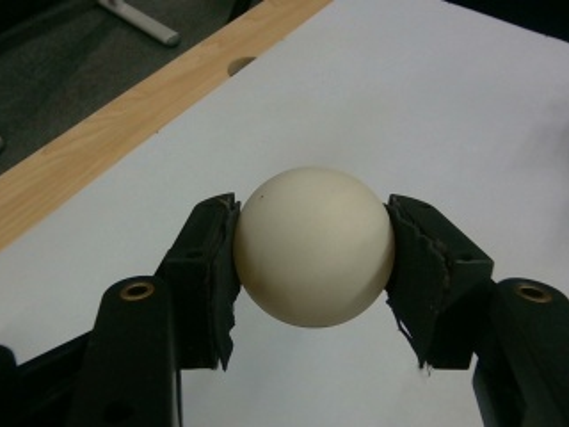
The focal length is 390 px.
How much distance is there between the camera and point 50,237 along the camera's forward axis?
0.311 metres

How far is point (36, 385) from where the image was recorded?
6.2 centimetres

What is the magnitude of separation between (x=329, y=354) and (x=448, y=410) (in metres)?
0.081

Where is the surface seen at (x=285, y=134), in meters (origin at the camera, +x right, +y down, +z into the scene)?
(0.001, -0.078, 0.380)

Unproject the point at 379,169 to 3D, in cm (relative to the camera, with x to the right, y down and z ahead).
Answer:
(8.7, -4.0, 35.5)

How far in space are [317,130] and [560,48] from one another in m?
0.325

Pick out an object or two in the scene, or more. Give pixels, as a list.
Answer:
- white ball (312,246)

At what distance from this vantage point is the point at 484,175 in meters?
0.355

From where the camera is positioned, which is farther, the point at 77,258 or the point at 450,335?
the point at 77,258

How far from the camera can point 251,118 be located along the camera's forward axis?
0.391m

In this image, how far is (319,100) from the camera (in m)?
0.408

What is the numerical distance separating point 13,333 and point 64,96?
1.333m

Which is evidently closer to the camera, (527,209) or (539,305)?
(539,305)

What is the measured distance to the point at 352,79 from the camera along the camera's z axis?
428 mm

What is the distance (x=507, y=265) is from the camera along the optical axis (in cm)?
30.4

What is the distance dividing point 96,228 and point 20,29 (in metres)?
1.750

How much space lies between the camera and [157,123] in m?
0.416
